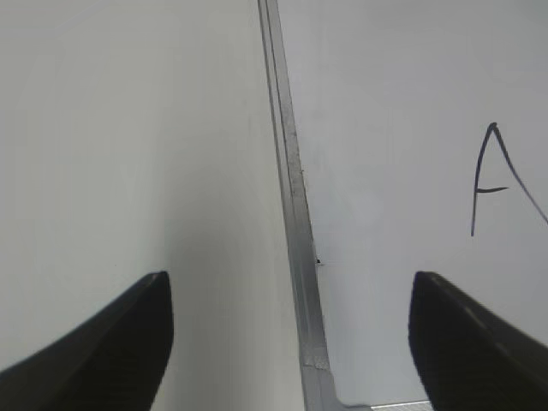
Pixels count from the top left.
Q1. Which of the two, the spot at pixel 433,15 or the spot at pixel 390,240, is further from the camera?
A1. spot at pixel 433,15

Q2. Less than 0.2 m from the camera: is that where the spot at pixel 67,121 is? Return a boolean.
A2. False

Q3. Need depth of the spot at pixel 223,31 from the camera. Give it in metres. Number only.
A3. 0.392

